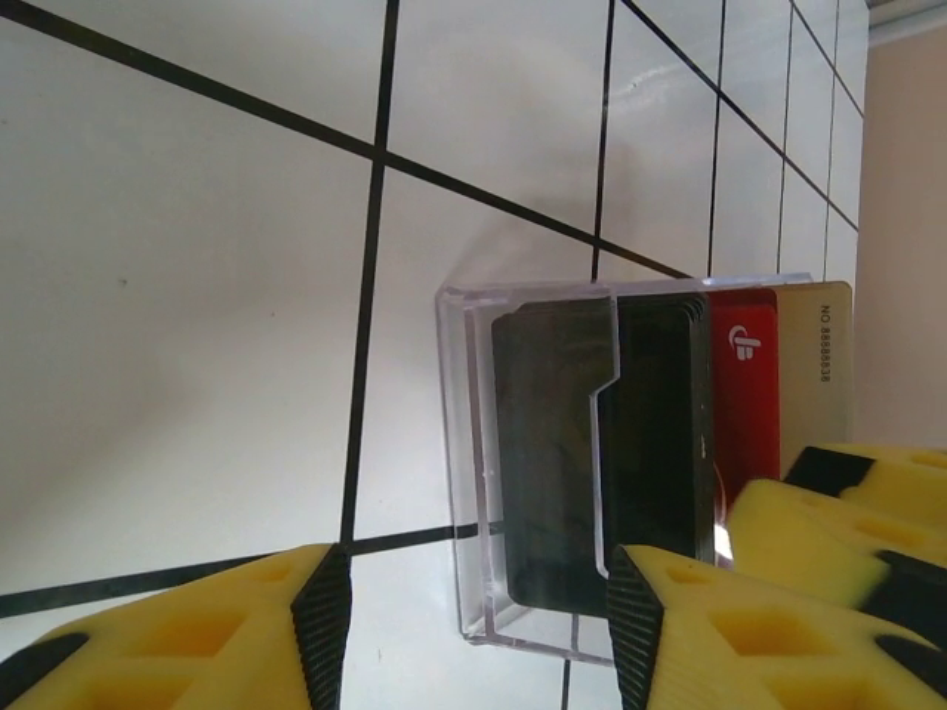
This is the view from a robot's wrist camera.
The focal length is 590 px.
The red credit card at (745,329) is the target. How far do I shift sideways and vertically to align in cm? right 8.1, then up 0.2
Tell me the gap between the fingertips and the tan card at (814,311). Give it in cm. 14.8
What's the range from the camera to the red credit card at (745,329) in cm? 17.5
